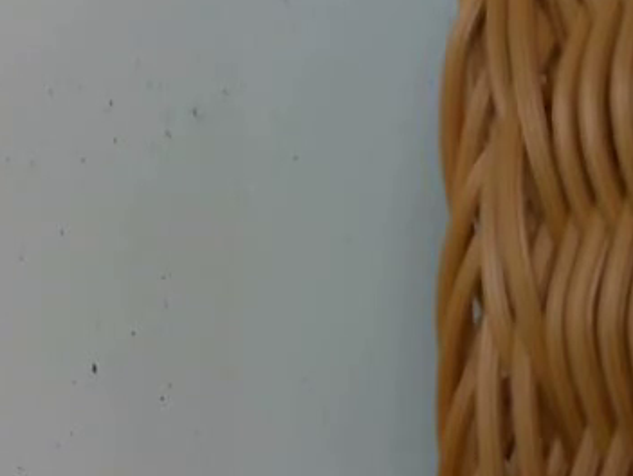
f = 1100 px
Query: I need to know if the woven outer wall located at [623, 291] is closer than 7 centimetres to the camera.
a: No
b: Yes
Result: a: No
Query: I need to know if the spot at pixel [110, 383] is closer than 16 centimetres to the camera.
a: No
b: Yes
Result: a: No
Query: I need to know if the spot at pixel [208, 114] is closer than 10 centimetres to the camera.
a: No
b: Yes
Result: a: No
